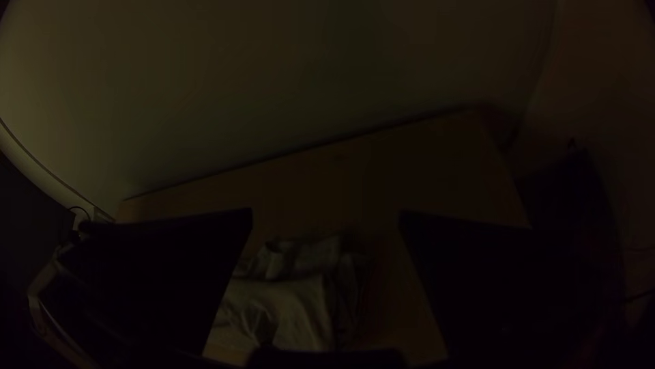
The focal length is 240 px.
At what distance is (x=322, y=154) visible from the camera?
1.569 ft

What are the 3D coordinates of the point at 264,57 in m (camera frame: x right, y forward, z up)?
(-0.097, 0.335, 0.153)

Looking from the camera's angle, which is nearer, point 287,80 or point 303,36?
point 303,36

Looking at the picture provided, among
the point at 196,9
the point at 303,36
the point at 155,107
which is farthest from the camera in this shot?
the point at 155,107

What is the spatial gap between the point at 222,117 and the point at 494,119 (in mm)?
672

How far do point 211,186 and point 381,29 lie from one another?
1.655 ft

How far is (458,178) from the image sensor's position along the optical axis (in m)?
0.36

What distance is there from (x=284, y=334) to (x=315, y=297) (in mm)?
101

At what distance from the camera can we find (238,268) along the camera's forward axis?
1.212ft

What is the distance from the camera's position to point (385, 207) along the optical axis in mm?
379

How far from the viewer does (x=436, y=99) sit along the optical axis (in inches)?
17.76

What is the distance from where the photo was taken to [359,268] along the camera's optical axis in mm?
328

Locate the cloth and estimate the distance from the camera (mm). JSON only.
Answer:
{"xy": [280, 301], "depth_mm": 319}

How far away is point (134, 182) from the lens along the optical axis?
571mm

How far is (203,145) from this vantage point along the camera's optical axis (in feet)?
1.58

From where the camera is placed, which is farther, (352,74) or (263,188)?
(263,188)

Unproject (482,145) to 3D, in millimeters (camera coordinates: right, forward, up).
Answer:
(299, 377, 19)

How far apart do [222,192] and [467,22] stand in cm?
61.9
